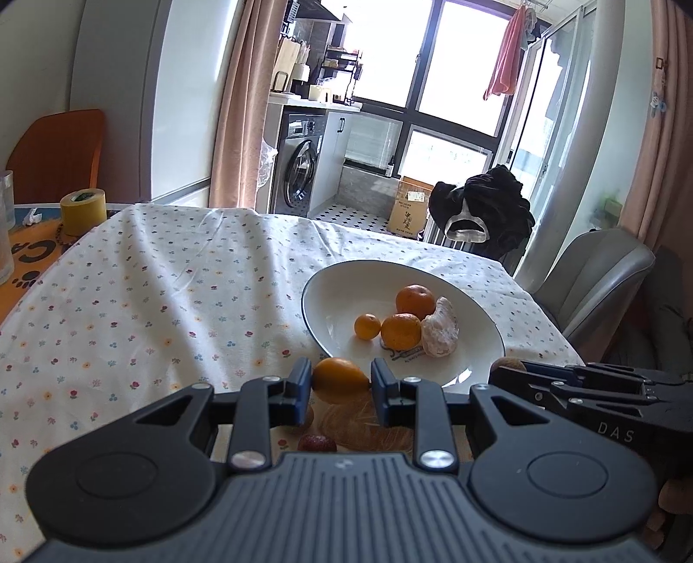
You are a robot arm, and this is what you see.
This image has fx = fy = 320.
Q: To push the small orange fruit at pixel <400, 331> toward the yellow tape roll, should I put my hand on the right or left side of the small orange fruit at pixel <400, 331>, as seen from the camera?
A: Right.
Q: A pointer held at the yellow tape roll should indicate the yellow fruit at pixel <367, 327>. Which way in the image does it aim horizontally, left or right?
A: Right.
